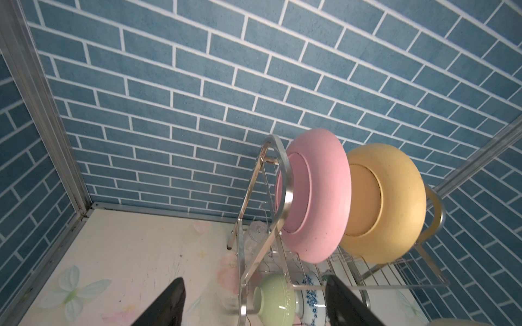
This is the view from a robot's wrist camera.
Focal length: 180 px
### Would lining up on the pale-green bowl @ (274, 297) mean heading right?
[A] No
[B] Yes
[B]

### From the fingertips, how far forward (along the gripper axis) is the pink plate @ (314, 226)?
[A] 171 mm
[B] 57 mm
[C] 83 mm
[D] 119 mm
[D]

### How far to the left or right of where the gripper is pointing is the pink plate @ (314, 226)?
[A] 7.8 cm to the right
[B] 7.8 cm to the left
[A]

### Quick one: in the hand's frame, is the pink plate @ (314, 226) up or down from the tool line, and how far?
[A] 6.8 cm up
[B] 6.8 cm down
[B]

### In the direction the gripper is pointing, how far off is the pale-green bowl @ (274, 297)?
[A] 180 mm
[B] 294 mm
[A]

